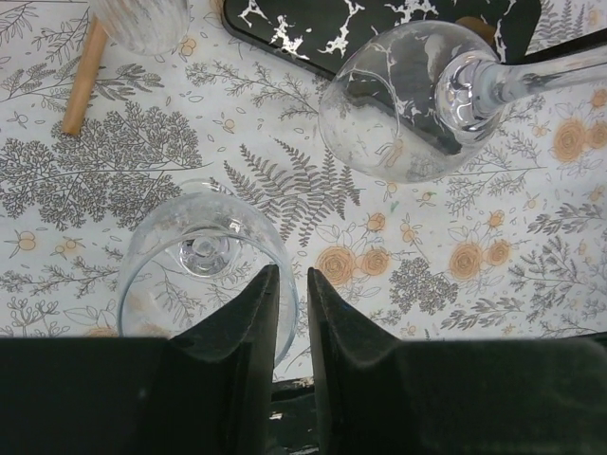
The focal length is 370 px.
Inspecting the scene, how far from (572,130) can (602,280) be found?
195 millimetres

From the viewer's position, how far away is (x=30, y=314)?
29.4 centimetres

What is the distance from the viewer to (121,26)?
0.662 ft

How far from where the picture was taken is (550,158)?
393 mm

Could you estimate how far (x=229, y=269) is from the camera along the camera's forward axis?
32.5 cm

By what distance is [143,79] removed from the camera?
0.920ft

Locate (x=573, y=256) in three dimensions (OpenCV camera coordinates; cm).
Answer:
(32.4, 3.0, 43.0)

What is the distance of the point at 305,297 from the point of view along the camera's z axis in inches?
13.88

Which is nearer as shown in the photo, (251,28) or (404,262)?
(251,28)

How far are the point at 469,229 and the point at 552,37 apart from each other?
205mm

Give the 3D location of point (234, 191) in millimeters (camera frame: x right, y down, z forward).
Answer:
(-52, -34, 315)

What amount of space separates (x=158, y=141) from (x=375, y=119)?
19.1 cm

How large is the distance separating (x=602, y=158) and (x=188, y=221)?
45.1cm

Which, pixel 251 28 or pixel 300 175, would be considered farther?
pixel 300 175

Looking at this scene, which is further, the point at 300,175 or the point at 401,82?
the point at 300,175

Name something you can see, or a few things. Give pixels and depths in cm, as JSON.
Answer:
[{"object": "wooden stick", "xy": [84, 75], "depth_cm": 25.9}]

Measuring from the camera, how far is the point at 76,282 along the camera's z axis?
297 millimetres

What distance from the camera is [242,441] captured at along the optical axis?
2.73 inches
